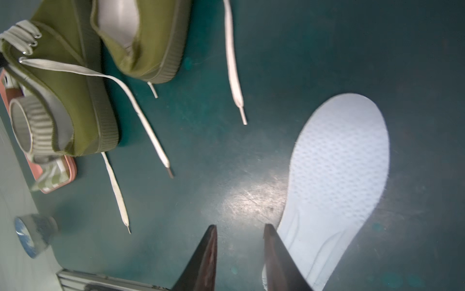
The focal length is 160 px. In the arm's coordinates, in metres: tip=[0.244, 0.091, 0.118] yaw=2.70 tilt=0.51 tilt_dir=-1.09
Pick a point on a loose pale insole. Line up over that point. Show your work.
Loose pale insole: at (339, 163)
Going straight down, the gripper lands at: (274, 173)
Error right in the picture ≈ 0.064 m
Error up in the picture ≈ 0.020 m
Picture right, in the arm's axes = (cos(yaw), sin(yaw)) = (cos(2.70), sin(2.70)) = (-0.904, 0.427)
Picture up, in the arm's axes = (-sin(yaw), cos(yaw)) = (-0.427, -0.904)
Move = error right × picture right + error up × picture up = 0.064 × (-0.904, 0.427) + 0.020 × (-0.427, -0.904) = (-0.066, 0.009) m
New position = tip + move = (0.244, 0.091) + (-0.066, 0.009) = (0.178, 0.100) m
Distance to move = √((-0.066)² + 0.009²) = 0.067 m
Already lined up (within 0.02 m)? 0.067 ≥ 0.02, so no
